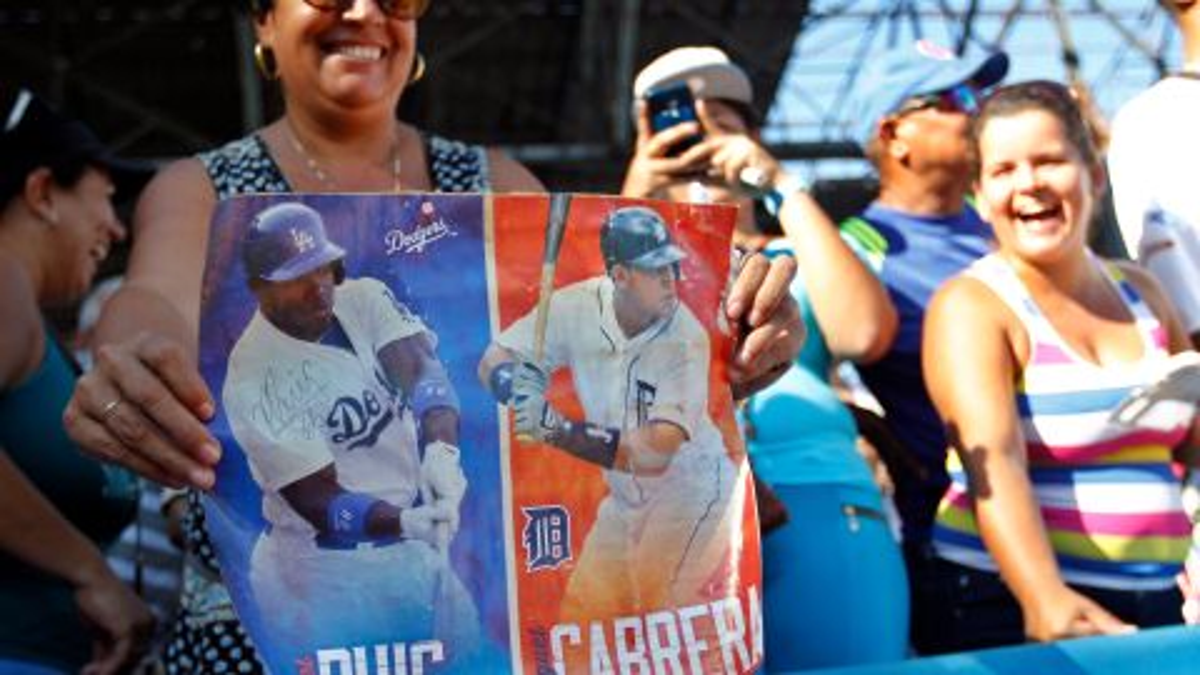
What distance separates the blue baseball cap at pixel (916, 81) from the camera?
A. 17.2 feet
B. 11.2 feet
B.

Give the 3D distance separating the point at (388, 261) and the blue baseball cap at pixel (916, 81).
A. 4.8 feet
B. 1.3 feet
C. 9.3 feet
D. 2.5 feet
A.

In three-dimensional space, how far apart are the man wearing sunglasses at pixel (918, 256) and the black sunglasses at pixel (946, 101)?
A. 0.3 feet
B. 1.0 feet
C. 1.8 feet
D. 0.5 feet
B.

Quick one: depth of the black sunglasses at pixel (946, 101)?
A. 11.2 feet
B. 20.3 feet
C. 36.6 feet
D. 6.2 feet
A.

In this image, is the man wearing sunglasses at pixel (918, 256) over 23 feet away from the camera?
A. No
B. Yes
A.

